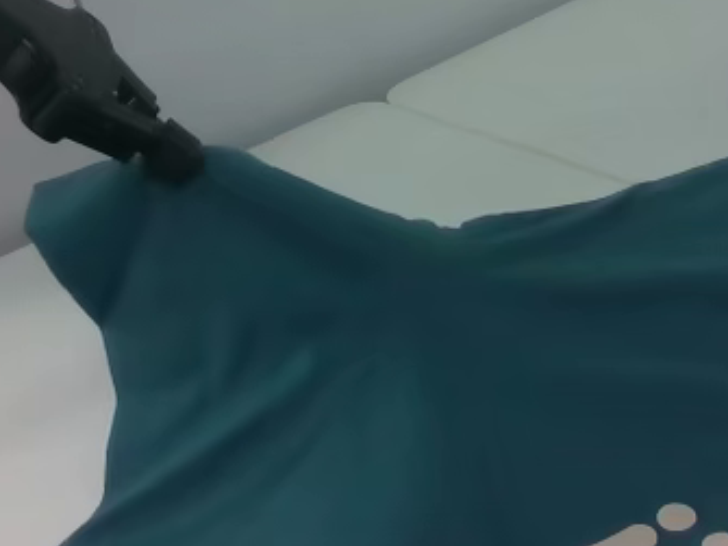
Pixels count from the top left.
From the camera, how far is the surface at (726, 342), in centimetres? Approximately 55.5 cm
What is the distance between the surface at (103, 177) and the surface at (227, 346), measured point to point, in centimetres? Approximately 11.3 cm
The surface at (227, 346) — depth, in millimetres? Approximately 645 mm
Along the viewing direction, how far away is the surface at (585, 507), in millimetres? Approximately 487 mm
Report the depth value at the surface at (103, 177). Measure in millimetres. Approximately 678 mm
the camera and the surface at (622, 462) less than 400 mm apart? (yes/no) No
